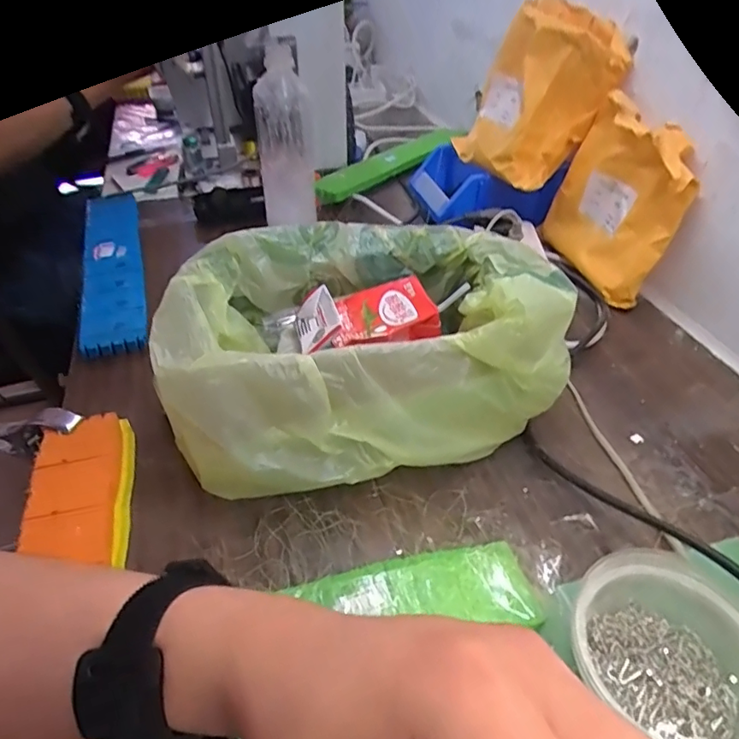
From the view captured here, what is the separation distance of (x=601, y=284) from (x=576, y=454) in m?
0.224

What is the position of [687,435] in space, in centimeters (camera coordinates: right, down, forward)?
(25.7, 5.4, 43.8)

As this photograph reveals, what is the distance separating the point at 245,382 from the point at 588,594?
0.228 meters

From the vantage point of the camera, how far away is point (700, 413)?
45.6 cm

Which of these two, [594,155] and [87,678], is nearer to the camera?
[87,678]

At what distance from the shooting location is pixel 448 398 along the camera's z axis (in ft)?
1.205

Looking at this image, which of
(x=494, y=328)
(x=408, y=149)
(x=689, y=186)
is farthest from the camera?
(x=408, y=149)

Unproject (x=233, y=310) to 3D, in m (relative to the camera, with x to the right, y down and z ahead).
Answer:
(-0.107, -0.046, 0.424)

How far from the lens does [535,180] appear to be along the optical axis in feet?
1.976

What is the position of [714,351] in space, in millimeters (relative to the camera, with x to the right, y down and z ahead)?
(329, -17, 518)

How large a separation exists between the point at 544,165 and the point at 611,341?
20.8cm

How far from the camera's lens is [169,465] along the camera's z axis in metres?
0.418

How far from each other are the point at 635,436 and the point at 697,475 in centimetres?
5.1

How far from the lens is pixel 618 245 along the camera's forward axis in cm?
56.1

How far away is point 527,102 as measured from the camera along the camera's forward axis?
1.923 feet

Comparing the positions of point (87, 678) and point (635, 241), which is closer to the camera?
point (87, 678)

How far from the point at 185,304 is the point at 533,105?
439 millimetres

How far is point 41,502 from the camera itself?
14.16 inches

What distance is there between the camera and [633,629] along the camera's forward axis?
29.7 cm

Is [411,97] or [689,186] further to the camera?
[411,97]

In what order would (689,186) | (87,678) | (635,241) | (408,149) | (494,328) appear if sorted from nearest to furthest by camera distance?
(87,678), (494,328), (689,186), (635,241), (408,149)

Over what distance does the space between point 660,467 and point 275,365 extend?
0.986 ft

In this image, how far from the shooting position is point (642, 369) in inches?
19.79
